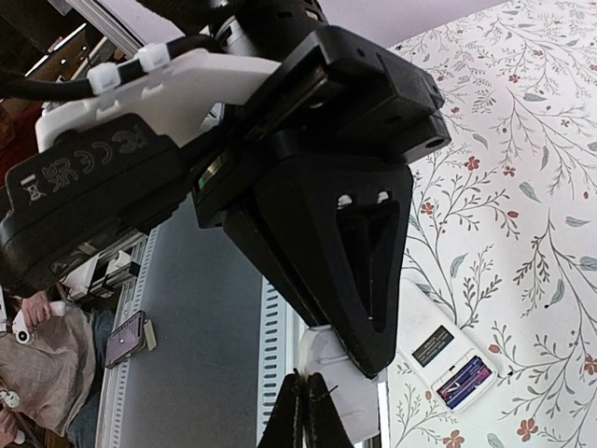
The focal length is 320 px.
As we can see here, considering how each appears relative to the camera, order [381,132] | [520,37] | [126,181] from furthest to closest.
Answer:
[520,37], [381,132], [126,181]

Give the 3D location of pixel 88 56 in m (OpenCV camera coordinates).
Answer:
(-0.551, -0.431, 0.624)

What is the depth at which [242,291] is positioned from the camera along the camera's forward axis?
43.0 cm

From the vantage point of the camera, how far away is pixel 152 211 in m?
0.07

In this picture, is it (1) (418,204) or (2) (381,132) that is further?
(1) (418,204)

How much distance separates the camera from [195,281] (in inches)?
20.00

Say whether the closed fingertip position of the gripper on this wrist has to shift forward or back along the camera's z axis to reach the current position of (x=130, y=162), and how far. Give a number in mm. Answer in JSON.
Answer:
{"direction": "back", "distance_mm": 33}

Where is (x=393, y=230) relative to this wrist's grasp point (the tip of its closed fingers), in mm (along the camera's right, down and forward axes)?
(34, -49, 26)

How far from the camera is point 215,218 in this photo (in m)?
0.12

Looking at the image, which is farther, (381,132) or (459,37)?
(459,37)

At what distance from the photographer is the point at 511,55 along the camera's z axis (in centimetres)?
35.9

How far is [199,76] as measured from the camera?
0.07 meters

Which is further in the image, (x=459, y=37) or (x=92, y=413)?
(x=92, y=413)

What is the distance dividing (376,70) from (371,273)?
74 mm

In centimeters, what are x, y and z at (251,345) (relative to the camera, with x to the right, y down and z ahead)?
(-6.0, 15.4, 37.4)

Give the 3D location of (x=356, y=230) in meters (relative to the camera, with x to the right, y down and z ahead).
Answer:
(0.022, 0.003, 0.124)

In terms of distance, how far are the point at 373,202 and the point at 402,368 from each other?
0.724 feet

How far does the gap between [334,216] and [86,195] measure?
67 mm

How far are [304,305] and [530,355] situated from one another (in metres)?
0.23

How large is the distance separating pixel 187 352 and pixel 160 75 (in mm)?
456

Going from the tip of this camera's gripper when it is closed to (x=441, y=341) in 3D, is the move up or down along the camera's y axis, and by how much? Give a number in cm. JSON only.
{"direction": "down", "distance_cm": 5.0}

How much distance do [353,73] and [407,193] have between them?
0.196 feet

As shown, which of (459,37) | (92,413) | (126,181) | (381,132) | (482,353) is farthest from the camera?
(92,413)

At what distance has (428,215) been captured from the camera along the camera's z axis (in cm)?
32.8

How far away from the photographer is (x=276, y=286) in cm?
11.2

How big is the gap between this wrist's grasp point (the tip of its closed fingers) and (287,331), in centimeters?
27.1

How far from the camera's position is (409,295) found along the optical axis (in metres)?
0.29
